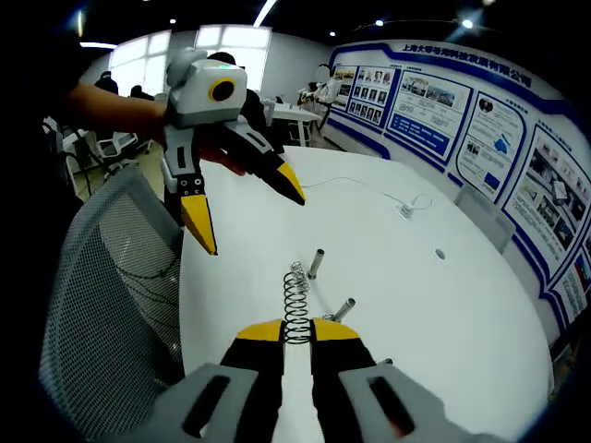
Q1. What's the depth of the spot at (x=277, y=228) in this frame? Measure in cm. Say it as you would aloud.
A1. thirty-nine centimetres

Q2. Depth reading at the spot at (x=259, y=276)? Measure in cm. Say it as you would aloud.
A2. twenty-nine centimetres

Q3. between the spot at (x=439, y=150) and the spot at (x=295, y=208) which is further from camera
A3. the spot at (x=439, y=150)

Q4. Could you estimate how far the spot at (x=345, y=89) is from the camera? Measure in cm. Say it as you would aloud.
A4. three hundred fourteen centimetres

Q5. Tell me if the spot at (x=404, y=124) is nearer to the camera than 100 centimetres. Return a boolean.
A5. false

